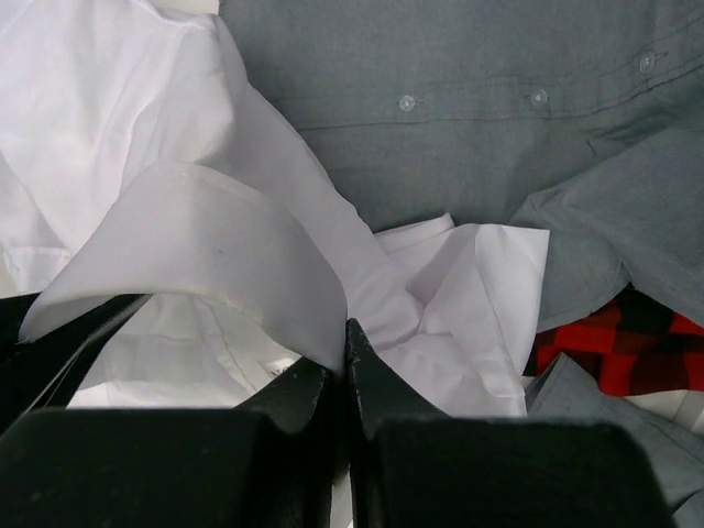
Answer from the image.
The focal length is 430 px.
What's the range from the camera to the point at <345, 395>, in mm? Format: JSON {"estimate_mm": 101}
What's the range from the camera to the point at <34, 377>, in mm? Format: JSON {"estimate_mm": 116}
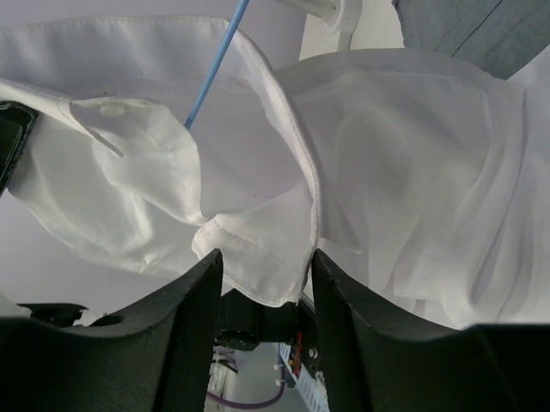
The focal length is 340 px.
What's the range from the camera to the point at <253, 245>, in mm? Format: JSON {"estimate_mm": 146}
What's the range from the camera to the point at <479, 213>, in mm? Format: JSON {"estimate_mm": 217}
